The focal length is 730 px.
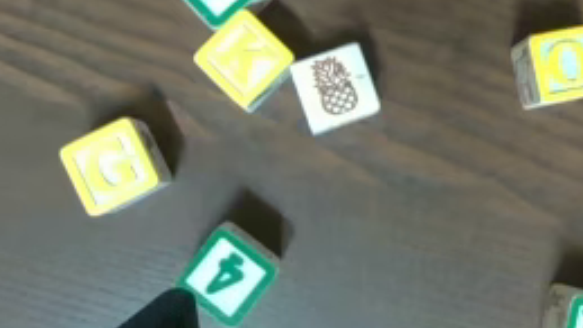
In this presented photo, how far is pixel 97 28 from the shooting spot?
0.334m

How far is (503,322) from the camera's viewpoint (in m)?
0.326

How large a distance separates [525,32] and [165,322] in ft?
0.910

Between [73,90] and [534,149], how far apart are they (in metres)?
0.208

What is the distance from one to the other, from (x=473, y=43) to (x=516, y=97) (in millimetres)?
32

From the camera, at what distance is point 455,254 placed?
328 mm

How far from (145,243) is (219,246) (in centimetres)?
4.7

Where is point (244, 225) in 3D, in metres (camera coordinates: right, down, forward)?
(-0.019, 0.026, 0.331)

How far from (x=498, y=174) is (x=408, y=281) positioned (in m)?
0.063

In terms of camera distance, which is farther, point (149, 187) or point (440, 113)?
point (440, 113)

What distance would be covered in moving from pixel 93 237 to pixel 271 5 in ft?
0.415

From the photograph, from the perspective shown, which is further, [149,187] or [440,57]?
[440,57]

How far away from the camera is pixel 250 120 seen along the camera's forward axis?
13.04 inches

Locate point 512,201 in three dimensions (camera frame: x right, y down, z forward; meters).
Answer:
(0.100, 0.017, 0.327)

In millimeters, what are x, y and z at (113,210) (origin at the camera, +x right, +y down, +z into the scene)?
(-68, 17, 304)

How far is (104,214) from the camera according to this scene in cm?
33.3

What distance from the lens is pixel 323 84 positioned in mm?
300

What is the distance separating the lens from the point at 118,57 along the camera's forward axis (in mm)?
334

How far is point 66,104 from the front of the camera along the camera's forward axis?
1.096ft

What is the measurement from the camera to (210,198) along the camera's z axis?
331 millimetres
